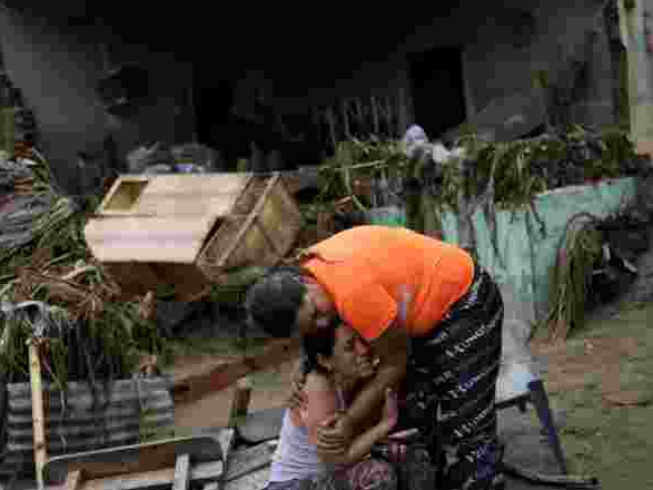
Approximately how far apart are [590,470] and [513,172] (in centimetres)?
349

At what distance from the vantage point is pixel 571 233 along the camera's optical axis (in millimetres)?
7734

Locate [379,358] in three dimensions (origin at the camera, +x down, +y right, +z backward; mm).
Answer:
(369, 173, -3107)

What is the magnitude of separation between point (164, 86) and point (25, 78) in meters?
1.98

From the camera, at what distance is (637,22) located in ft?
34.1

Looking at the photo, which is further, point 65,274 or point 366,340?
point 65,274

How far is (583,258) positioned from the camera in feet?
25.0

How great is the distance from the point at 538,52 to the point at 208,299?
5138 mm

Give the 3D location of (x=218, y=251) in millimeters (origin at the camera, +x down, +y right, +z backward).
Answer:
(43, -750, -6547)

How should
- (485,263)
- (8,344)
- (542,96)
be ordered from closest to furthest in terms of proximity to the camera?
(8,344), (485,263), (542,96)

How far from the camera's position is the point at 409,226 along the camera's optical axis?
7.61m

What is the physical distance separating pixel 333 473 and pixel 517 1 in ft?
27.3

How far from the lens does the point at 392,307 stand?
300 cm

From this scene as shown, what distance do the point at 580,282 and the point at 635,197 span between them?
1.48 metres

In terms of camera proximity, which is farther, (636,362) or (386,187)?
(386,187)

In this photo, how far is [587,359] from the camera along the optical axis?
647 cm

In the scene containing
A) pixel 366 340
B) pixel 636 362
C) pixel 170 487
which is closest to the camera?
pixel 366 340

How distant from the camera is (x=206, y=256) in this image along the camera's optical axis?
6.47 metres

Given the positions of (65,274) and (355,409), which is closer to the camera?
(355,409)

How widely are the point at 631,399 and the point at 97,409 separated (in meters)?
2.93

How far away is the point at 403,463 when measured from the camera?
3.39m

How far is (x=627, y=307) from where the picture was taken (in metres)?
7.56

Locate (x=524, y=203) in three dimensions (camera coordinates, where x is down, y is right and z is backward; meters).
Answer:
(-0.32, 1.52, -7.47)
